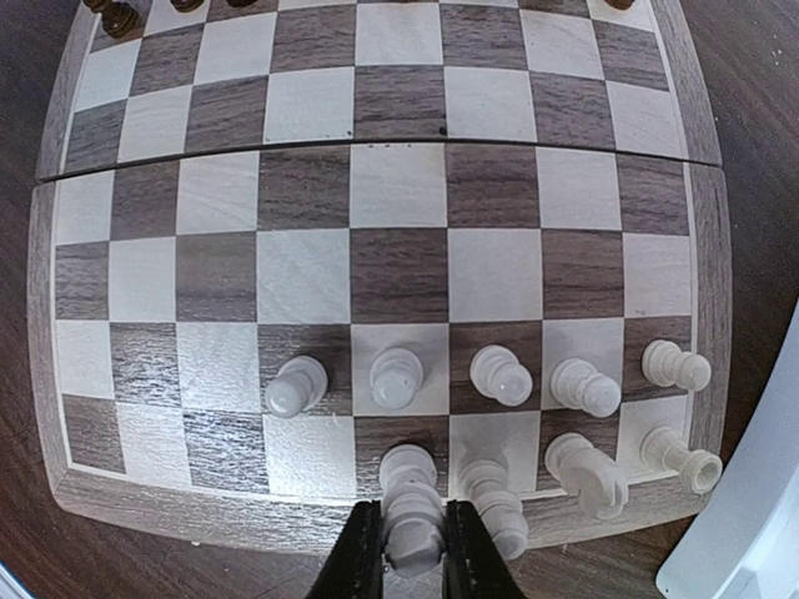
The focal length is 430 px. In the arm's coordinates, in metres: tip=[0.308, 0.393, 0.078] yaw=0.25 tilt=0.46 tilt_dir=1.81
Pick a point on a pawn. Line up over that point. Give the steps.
Pawn: at (667, 367)
Going straight down, the gripper lands at: (412, 522)
Gap right in the image ~ 0.085 m
Gap up in the image ~ 0.031 m
Image right, in the arm's axes = (cos(yaw), sin(yaw)) = (cos(0.25), sin(0.25)) = (0.969, 0.247)
Image up, in the arm's axes = (-sin(yaw), cos(yaw)) = (-0.247, 0.969)
Move = gap right * image right + gap up * image up = 0.085 * (0.969, 0.247) + 0.031 * (-0.247, 0.969) = (0.075, 0.051) m
New position = tip + move = (0.308, 0.393) + (0.075, 0.051) = (0.383, 0.444) m
Length of the move = sqrt(0.075**2 + 0.051**2) = 0.091 m
Lined up already (within 0.02 m)? 0.091 >= 0.02, so no
